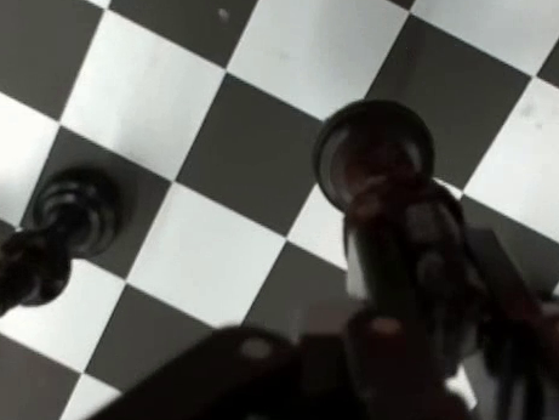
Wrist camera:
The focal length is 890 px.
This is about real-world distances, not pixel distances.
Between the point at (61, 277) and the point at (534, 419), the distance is 147 mm.
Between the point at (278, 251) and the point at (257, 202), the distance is 17 mm.
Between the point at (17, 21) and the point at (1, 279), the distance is 83 mm.
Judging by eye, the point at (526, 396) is 129 mm from the camera.
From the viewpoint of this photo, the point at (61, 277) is 239 mm away.
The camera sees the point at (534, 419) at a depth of 127 mm.
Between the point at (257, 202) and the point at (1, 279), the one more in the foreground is the point at (1, 279).
